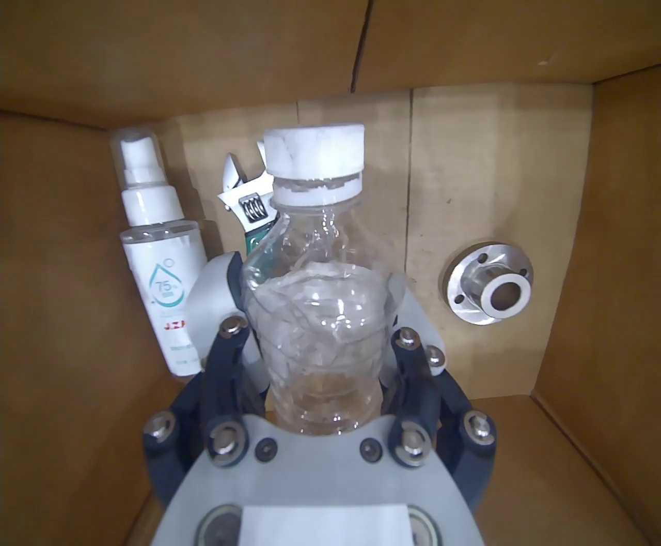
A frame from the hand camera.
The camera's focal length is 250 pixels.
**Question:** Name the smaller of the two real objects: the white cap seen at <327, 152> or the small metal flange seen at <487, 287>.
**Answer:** The white cap

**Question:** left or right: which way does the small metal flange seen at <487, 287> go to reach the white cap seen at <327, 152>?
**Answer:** Left

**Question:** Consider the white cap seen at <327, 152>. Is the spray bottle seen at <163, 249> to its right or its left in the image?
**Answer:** Left

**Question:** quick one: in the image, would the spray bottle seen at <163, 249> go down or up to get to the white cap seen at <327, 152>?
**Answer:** Up

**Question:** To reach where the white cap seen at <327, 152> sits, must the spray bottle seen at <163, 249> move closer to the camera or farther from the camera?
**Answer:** Closer

